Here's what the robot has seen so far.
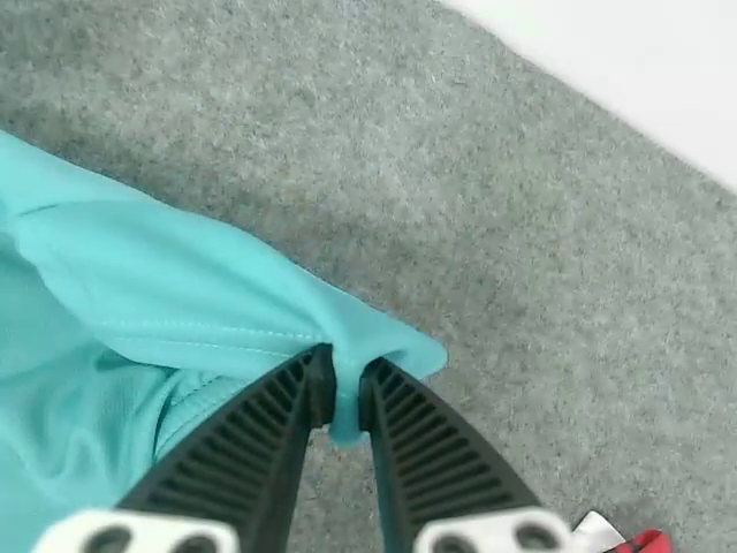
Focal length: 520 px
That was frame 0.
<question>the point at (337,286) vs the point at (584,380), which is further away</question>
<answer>Probably the point at (584,380).</answer>
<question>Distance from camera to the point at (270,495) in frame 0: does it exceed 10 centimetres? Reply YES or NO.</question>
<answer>NO.</answer>
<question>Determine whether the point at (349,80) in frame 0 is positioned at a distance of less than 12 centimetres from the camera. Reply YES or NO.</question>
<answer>NO.</answer>
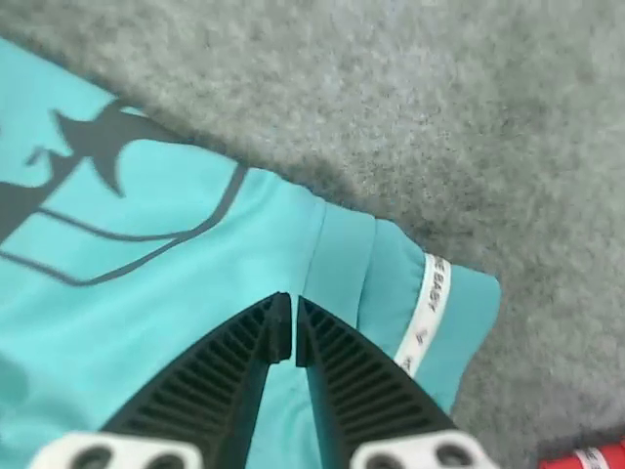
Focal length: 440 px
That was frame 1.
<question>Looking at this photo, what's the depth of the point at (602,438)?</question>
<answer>Roughly 20.8 centimetres.</answer>
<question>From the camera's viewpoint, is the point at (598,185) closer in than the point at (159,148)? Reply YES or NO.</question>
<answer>NO.</answer>
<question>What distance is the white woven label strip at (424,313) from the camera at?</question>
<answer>I'd estimate 16.6 centimetres.</answer>
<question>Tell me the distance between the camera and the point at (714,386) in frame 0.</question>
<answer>34.3 centimetres, roughly.</answer>
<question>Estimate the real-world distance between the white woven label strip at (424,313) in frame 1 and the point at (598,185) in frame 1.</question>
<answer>My estimate is 10.1 centimetres.</answer>
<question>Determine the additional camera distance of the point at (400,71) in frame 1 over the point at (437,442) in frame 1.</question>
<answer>My estimate is 10.1 centimetres.</answer>
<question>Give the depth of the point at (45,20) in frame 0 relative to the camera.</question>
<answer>The depth is 23.2 centimetres.</answer>
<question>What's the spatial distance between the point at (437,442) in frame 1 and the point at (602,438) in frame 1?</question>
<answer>I'd say 18.4 centimetres.</answer>
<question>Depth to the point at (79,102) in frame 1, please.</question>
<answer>Close to 15.2 centimetres.</answer>
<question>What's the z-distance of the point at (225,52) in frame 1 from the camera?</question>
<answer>About 16.5 centimetres.</answer>
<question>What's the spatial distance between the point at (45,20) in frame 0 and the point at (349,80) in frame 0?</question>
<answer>About 14.2 centimetres.</answer>
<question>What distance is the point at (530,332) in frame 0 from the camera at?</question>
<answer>About 30.0 centimetres.</answer>
